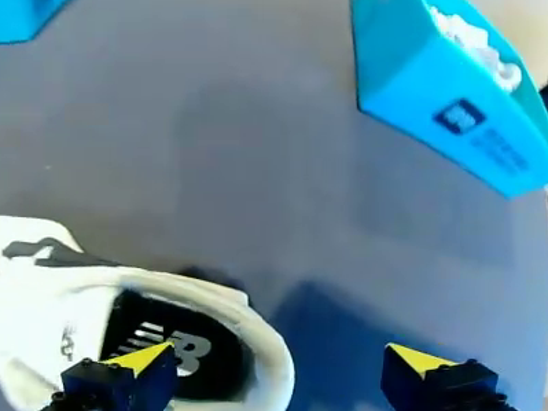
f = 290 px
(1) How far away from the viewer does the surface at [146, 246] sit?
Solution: 20.2 cm.
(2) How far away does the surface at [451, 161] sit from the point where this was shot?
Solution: 36.2 cm.
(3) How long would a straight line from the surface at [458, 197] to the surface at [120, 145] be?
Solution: 40.5 cm.
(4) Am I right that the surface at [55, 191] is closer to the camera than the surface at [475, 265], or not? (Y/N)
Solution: Y.
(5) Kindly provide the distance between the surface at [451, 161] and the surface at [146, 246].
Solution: 39.9 cm.
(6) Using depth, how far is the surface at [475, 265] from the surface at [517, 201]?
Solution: 25.3 cm.
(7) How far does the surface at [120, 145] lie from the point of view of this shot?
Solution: 21.7 cm.
